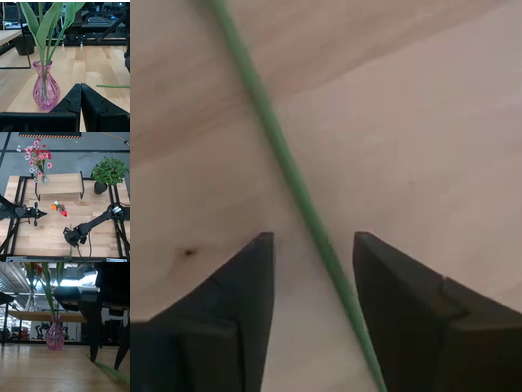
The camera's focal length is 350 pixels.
(1) Distance between pixel x=449, y=374 and the loose flower stem at x=284, y=160 please
Reply in plain English.
Solution: It's about 0.07 metres.
(2) distance pixel x=297, y=98 and pixel x=151, y=294
Reply in plain English.
Solution: I'd say 0.07 metres.
(3) Which lies at the greater depth: pixel x=406, y=368 or the loose flower stem at x=284, y=160? Reply in plain English.
Solution: I think the loose flower stem at x=284, y=160.
